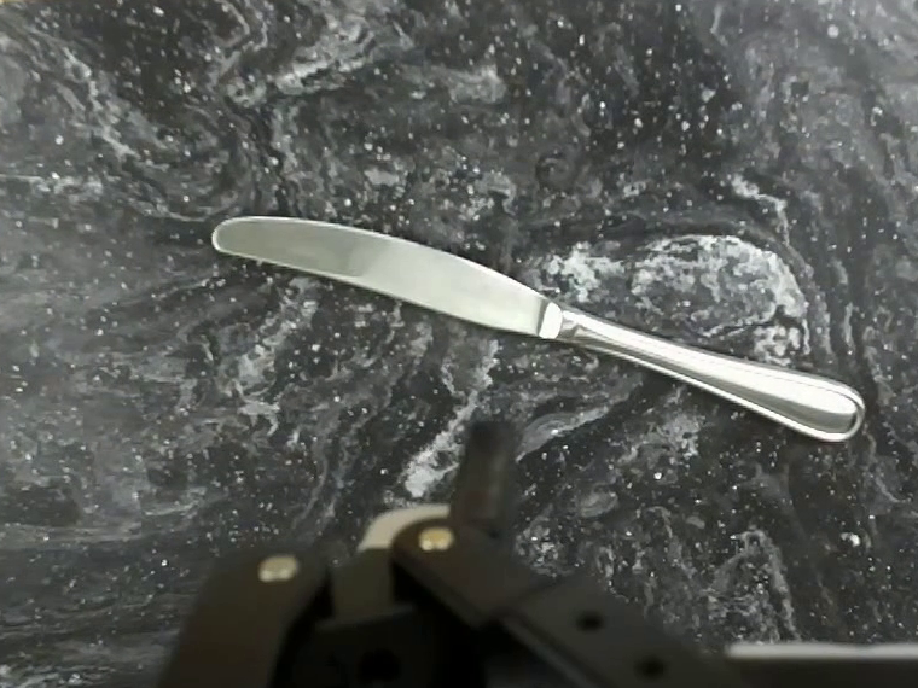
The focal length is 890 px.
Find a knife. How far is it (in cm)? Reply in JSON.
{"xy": [358, 257], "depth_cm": 29.6}
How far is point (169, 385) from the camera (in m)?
0.317
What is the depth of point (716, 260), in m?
0.301
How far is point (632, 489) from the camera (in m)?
0.328
